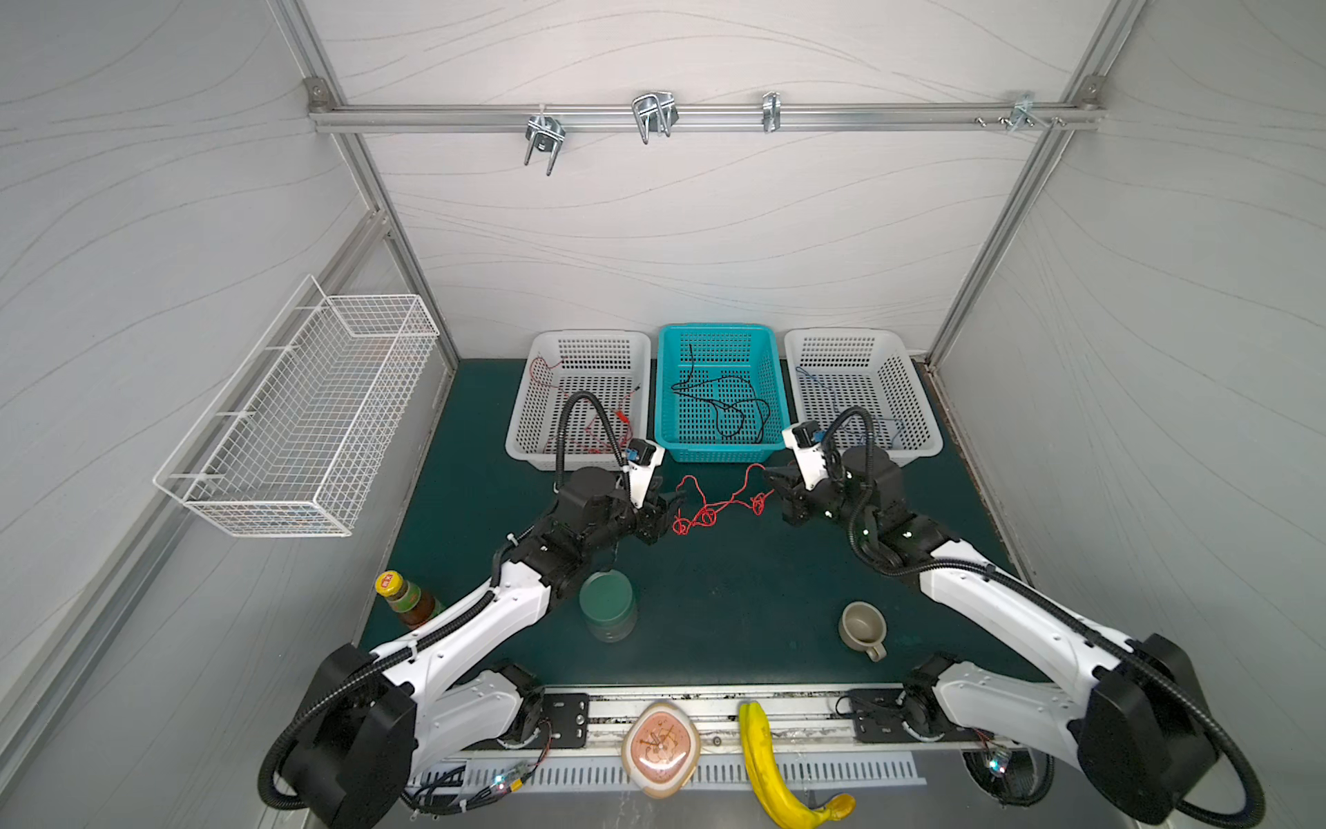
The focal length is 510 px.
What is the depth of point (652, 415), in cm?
100.1
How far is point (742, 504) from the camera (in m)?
0.84
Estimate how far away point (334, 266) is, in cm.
82.0
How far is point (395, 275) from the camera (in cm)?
103.1
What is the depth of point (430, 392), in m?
1.21
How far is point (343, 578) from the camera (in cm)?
84.6
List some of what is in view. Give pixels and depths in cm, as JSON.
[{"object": "black cable", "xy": [764, 412], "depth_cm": 110.7}, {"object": "teal plastic basket", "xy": [719, 394], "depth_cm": 117.5}, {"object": "green cylindrical container", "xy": [606, 590], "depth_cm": 76.9}]
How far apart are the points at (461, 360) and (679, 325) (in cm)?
56.3
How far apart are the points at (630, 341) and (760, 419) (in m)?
0.35
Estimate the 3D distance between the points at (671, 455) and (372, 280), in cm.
66.1
